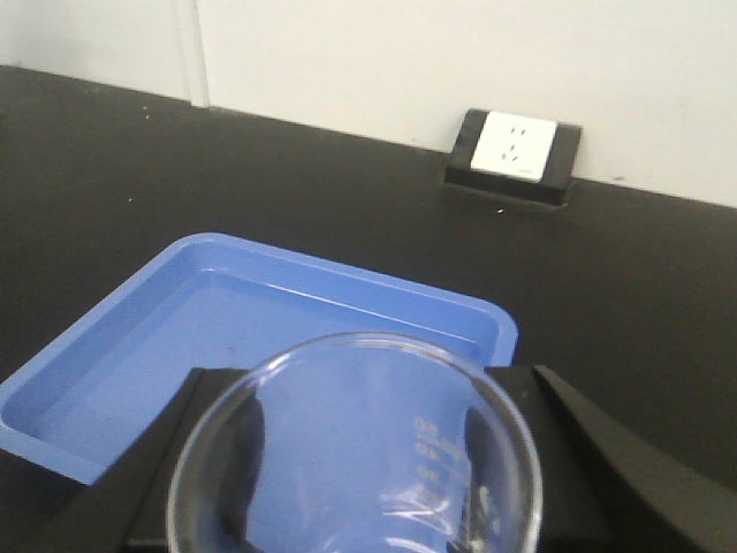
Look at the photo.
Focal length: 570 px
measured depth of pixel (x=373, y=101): 80.3 cm
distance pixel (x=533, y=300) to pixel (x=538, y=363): 8.6 cm
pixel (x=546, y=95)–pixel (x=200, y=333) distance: 50.0 cm
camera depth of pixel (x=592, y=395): 43.8 cm
